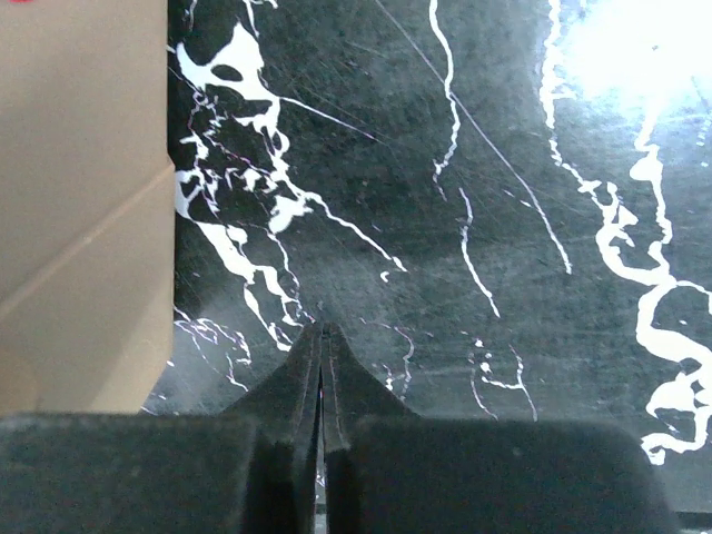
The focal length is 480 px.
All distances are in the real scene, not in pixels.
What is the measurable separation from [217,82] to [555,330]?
0.146 meters

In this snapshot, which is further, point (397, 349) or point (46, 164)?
point (397, 349)

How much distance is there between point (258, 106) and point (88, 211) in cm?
6.2

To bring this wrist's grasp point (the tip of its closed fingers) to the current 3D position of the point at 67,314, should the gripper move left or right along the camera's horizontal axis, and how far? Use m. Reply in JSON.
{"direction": "left", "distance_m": 0.064}

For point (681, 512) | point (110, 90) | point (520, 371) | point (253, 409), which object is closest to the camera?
point (253, 409)

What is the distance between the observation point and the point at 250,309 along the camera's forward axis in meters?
0.205

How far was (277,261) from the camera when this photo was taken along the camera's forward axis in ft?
0.613

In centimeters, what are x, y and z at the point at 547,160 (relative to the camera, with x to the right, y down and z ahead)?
(5.6, -3.1, 14.5)

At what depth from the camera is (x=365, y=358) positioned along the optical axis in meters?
0.208

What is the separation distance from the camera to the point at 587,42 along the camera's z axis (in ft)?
0.414

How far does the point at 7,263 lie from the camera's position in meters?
0.093

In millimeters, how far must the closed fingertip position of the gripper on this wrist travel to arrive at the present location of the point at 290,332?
62

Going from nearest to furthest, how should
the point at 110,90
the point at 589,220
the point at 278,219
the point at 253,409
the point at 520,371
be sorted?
the point at 253,409 < the point at 110,90 < the point at 589,220 < the point at 278,219 < the point at 520,371

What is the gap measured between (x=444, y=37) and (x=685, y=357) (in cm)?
14.0

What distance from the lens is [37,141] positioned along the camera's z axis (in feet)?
0.306

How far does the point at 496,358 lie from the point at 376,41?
126 millimetres

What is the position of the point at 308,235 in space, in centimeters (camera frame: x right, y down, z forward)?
(-1.8, -1.2, 17.7)

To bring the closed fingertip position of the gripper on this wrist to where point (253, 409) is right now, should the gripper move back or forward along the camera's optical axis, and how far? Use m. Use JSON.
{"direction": "back", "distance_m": 0.068}

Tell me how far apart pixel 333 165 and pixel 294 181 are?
1.6 cm

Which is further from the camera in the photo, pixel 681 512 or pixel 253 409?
pixel 681 512

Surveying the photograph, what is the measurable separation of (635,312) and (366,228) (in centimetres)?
9.7

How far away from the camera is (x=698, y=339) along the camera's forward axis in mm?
172

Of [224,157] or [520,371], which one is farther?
[520,371]

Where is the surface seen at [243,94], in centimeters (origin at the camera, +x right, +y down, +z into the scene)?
(-3.6, -5.4, 15.0)

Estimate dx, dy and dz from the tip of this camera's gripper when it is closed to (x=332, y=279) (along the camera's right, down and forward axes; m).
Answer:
(0.001, -0.016, 0.038)

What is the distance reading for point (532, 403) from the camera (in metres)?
0.205

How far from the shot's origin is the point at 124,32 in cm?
12.0
